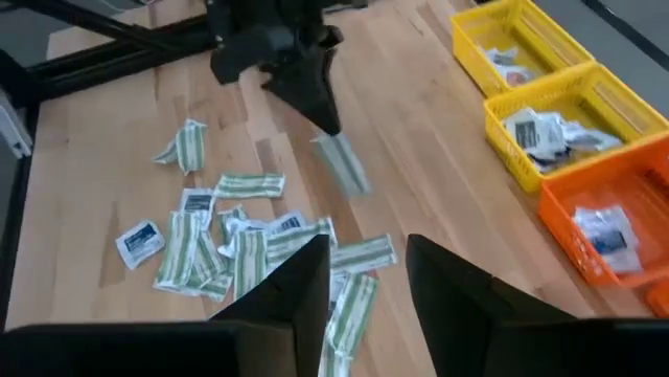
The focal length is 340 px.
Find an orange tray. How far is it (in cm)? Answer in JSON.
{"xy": [623, 181], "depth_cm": 37.6}
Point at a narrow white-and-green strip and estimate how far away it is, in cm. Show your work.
Position in the image: (347, 324)
Edges: (336, 352), (365, 275)
Span in the image = sqrt((365 - 336)^2 + (352 - 275)^2) = 82 px
Physical span ≈ 7.9 cm
Distance = focal length * physical span / span in the image = 340 * 7.9 / 82 = 32.8 cm
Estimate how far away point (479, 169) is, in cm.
40.7
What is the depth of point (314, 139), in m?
0.454
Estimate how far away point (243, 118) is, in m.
0.485
